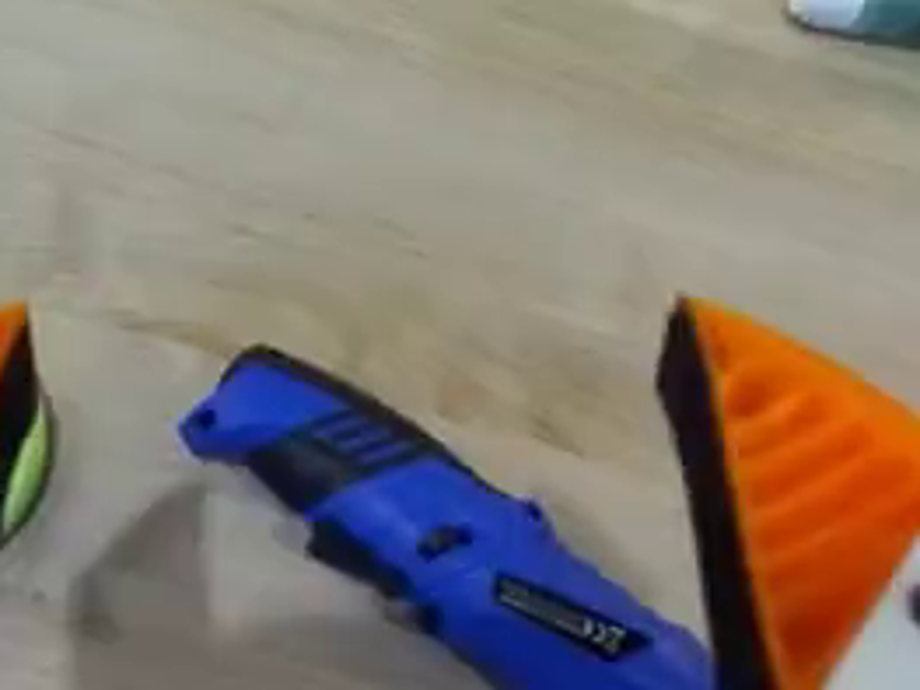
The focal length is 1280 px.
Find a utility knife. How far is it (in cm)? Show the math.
Pixel: (463, 565)
Edge pixels: (432, 639), (534, 501)
Size in the image = √((534 − 432)² + (639 − 501)²) = 172 px
True size ≈ 5.1 cm
Distance = focal length × true size ÷ size in the image = 1280 × 5.1 ÷ 172 = 38.0 cm
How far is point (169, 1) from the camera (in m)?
0.490
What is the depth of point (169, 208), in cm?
46.3
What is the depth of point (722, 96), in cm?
50.7
